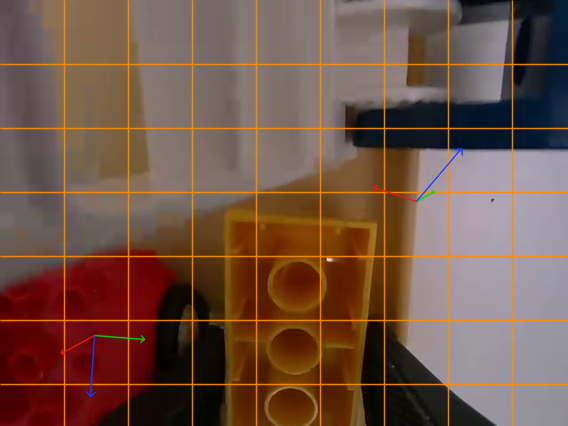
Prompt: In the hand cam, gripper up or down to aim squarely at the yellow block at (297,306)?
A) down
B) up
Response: B

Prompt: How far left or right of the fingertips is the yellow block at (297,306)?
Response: 1 mm to the right.

